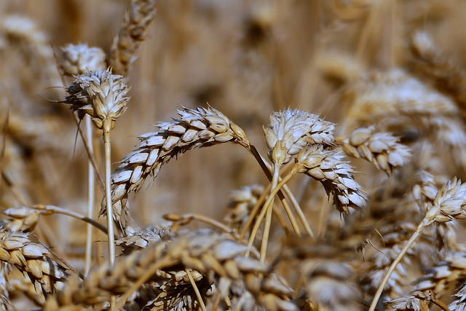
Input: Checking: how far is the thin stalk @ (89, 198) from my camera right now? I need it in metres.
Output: 0.473 m
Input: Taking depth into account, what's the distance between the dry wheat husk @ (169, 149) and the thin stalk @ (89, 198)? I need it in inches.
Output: 4.2 in
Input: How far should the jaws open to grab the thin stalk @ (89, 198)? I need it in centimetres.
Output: 0.4 cm
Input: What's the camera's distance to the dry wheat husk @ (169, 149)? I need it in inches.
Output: 15.1 in
